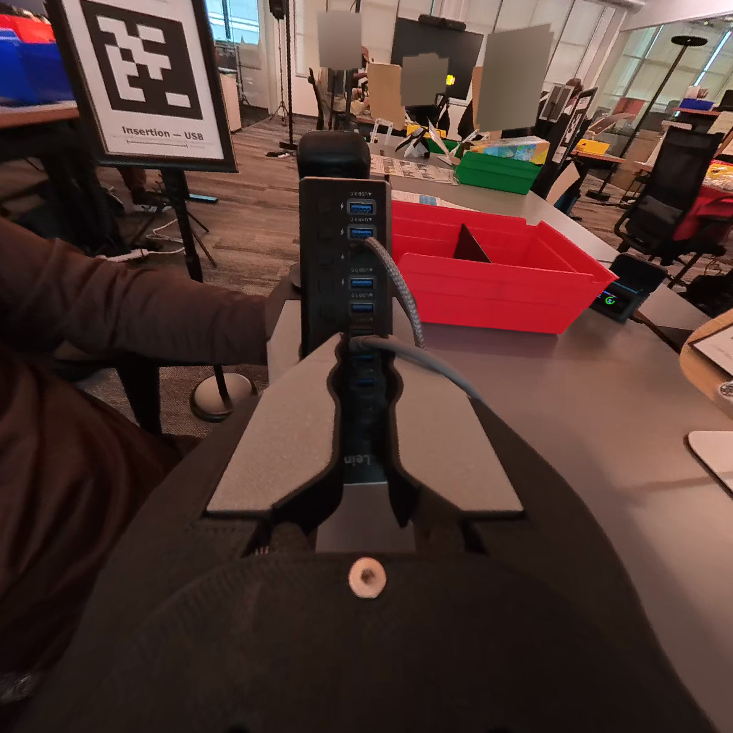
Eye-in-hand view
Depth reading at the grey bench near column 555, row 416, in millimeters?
345
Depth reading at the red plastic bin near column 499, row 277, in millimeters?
382
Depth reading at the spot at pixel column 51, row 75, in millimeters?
1202
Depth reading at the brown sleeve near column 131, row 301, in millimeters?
337
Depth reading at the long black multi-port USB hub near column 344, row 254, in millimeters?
163
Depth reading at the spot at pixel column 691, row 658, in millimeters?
202
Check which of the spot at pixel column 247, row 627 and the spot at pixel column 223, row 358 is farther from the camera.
spot at pixel column 223, row 358
